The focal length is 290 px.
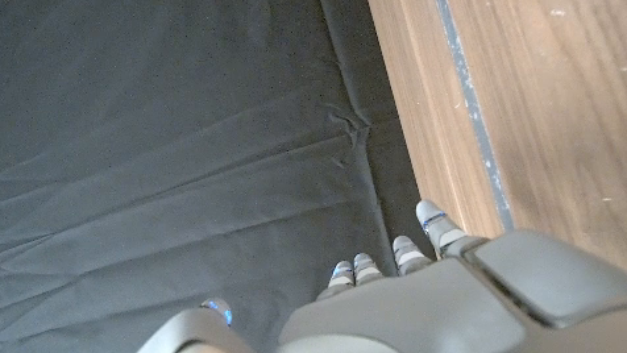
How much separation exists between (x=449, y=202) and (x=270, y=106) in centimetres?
34.4

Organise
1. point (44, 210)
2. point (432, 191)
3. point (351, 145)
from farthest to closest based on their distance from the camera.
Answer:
point (44, 210), point (351, 145), point (432, 191)

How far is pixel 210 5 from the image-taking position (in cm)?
62.3

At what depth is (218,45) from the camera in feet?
1.96

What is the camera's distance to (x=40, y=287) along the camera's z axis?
54.8cm

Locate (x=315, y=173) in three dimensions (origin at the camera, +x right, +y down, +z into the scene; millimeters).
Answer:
(4, -3, 501)

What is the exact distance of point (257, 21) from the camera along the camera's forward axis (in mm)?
591

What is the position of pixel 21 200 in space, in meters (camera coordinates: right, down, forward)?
(-0.578, 0.048, 0.606)

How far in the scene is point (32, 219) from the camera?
1.936ft

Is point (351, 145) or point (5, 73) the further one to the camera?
point (5, 73)

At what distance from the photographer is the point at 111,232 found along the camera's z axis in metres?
0.55

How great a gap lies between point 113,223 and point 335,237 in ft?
1.35

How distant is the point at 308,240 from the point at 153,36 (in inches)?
19.65

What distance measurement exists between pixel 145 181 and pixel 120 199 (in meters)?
0.06

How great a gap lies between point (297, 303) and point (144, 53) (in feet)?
1.79

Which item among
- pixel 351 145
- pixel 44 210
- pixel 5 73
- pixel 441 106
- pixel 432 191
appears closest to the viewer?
pixel 441 106

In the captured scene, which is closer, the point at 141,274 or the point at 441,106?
the point at 441,106

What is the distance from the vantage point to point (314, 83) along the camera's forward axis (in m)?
0.54

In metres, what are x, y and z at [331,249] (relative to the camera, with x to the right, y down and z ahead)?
(0.030, 0.111, 0.468)

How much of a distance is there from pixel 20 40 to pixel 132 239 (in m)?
0.53

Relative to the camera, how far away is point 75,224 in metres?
0.57

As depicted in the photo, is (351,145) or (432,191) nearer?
(432,191)

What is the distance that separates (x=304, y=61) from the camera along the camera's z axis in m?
0.55
